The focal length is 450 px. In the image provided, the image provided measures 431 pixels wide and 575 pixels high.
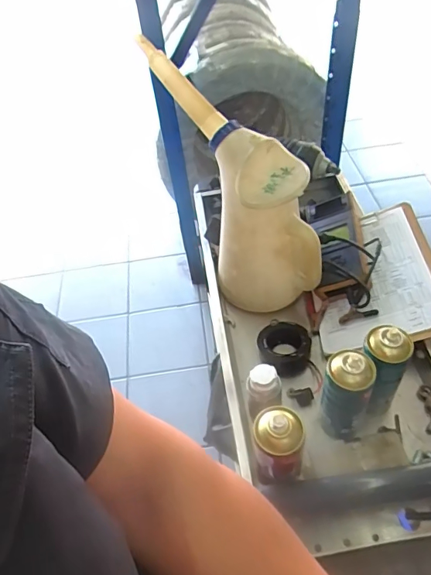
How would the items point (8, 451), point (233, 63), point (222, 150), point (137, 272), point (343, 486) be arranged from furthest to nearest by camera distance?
point (137, 272)
point (233, 63)
point (222, 150)
point (343, 486)
point (8, 451)

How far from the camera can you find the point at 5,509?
0.165m

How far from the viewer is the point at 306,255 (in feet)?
2.521

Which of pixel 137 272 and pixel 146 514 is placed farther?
pixel 137 272

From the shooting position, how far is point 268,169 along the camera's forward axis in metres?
0.713

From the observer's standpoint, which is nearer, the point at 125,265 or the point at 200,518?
the point at 200,518

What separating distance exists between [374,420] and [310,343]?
0.531 ft

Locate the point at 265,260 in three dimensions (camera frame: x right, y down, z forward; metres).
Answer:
(0.086, -0.047, 0.770)

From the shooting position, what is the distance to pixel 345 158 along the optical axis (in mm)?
2296

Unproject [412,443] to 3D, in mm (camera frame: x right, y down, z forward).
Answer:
(300, 238, 684)

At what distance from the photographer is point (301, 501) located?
0.593 meters

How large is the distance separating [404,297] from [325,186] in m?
0.398

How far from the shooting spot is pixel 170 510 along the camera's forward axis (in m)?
0.307

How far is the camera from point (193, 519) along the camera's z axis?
0.311 meters

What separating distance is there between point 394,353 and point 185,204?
1211mm

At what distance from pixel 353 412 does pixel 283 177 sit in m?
0.369

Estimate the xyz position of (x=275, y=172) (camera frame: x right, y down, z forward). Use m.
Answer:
(0.096, -0.182, 0.715)

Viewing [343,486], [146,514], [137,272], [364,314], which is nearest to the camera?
[146,514]

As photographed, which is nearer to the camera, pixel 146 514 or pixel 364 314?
pixel 146 514

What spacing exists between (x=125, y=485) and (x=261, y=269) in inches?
21.18

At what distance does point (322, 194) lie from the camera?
108.7 cm

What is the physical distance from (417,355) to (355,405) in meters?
0.222

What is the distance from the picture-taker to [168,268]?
196.4 centimetres
